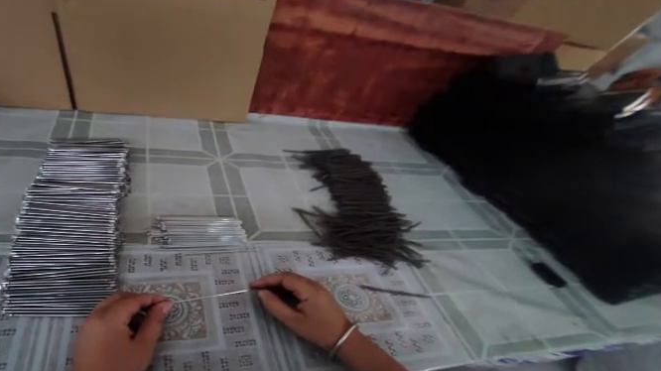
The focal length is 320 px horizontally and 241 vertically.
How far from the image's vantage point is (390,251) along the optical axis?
0.54 m

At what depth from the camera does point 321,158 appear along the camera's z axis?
2.243 ft

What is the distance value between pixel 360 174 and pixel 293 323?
1.392 feet

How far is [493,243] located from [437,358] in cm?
35.7

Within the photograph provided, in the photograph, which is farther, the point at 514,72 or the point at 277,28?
the point at 514,72

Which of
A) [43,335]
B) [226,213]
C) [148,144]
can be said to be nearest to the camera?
[43,335]

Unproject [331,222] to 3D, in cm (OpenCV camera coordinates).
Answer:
(0.2, 8.0, 54.8)

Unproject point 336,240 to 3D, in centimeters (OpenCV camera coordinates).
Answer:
(1.1, 11.3, 51.1)

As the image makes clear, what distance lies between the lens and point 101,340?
19.1cm

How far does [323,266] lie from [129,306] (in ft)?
0.93

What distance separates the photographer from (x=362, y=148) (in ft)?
2.75

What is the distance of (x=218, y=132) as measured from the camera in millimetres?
671

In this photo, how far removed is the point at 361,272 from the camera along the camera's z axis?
47.8 cm

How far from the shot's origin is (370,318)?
41.1 centimetres

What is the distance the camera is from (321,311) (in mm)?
327

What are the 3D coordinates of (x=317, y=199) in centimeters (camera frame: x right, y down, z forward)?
(-2.4, 3.3, 59.8)

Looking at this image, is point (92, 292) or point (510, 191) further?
point (510, 191)

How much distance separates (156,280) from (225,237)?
0.13 metres

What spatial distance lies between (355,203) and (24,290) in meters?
0.52

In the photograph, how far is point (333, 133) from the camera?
0.85m

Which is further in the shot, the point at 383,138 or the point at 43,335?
the point at 383,138

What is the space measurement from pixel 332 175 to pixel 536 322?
44.1cm

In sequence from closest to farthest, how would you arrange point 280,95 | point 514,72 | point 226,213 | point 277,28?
point 226,213 → point 277,28 → point 280,95 → point 514,72
